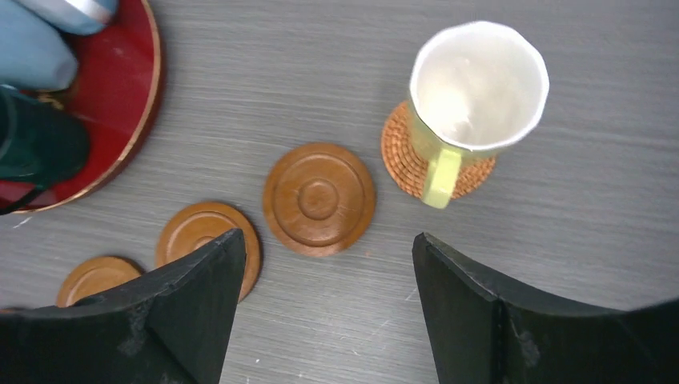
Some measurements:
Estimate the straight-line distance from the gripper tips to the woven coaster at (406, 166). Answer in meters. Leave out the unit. 0.198
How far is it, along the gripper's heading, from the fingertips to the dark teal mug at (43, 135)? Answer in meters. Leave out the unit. 0.169
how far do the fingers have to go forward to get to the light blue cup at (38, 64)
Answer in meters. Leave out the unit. 0.242
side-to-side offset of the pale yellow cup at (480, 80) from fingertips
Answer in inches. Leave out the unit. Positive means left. -3.9
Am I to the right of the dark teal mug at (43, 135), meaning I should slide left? Yes
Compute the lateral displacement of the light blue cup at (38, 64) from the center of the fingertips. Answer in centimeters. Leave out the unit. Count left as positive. 29.4
